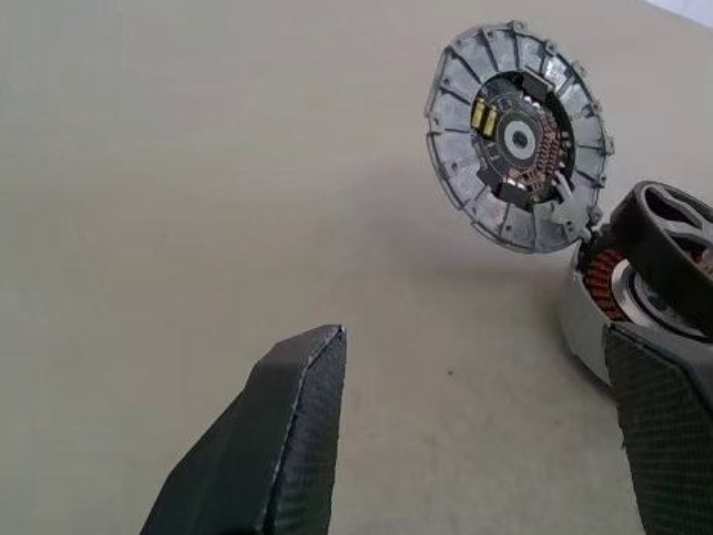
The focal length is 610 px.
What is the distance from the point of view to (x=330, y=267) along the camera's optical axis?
257mm

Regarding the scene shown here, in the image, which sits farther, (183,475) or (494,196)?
(494,196)

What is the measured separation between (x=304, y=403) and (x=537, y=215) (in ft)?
0.580

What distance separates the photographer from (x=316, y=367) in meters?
0.084

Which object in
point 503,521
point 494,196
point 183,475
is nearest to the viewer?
point 183,475

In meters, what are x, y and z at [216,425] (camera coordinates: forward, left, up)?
(0.072, 0.016, -0.019)

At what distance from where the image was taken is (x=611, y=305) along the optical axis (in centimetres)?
20.7

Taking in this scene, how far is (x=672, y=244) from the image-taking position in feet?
0.623

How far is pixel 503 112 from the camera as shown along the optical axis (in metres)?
0.225

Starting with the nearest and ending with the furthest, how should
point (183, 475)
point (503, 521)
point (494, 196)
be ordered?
point (183, 475)
point (503, 521)
point (494, 196)

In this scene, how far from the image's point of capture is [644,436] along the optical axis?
0.085 metres

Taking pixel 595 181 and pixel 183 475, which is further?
pixel 595 181

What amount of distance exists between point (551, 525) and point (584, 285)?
0.281 ft

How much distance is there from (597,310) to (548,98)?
8.3 cm

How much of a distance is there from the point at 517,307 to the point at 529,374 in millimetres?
37

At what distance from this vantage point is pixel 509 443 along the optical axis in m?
0.198

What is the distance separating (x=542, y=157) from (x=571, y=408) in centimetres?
9.6

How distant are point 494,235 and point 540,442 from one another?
3.10 inches

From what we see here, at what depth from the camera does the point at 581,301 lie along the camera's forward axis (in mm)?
214

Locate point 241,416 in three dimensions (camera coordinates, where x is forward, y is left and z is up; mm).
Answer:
(72, 13, -18)

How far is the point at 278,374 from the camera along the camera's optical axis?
3.07 inches

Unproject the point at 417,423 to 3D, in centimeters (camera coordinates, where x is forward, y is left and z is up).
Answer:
(20.1, -2.1, -5.3)

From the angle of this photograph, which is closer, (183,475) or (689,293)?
(183,475)
